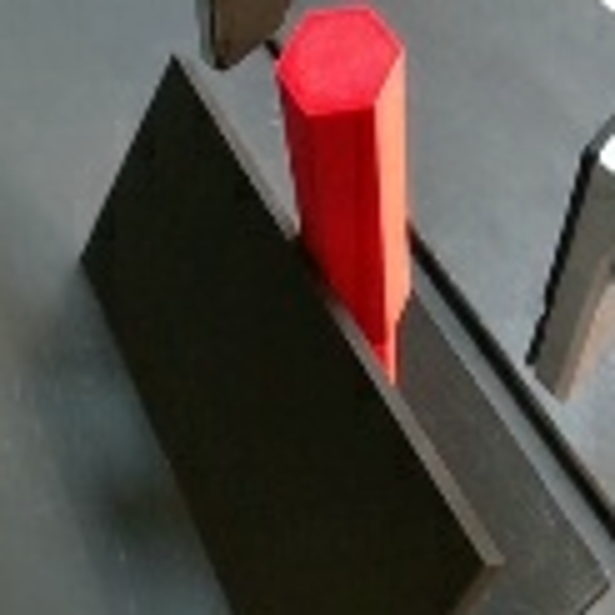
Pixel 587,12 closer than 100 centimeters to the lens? Yes
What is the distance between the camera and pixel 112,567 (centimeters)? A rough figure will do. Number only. 15
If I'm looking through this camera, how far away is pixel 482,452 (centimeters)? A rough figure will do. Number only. 21
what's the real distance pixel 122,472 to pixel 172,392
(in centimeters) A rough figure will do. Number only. 2
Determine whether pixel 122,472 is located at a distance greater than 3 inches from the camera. Yes
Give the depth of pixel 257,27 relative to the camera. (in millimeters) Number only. 158
